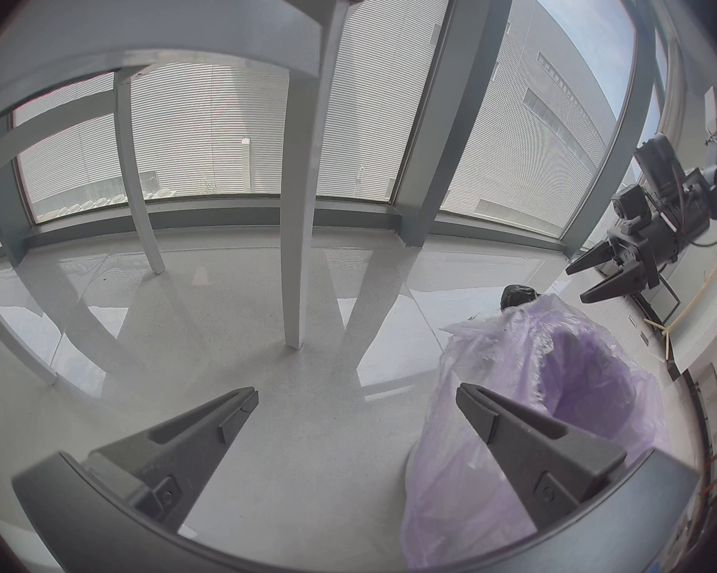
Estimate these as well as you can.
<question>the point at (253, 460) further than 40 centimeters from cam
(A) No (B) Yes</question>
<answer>(A)</answer>
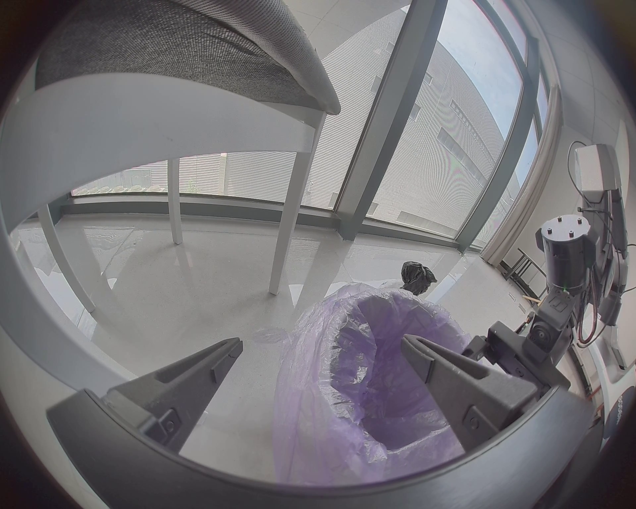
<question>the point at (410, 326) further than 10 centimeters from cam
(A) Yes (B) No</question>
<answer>(A)</answer>
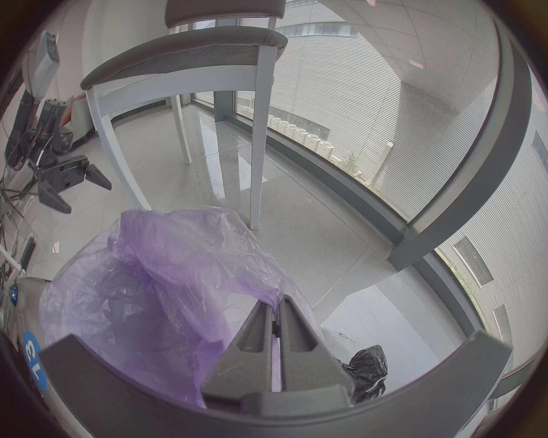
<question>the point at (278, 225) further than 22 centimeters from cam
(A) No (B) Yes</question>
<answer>(B)</answer>
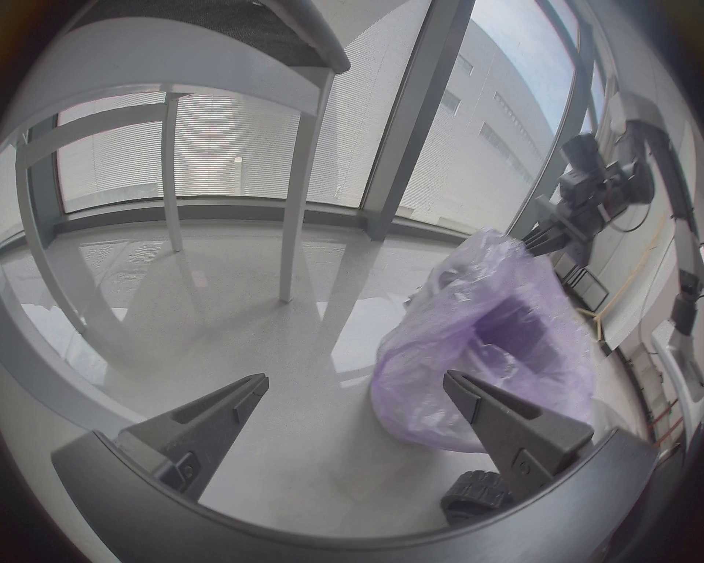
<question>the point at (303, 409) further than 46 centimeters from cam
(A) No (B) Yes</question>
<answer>(A)</answer>
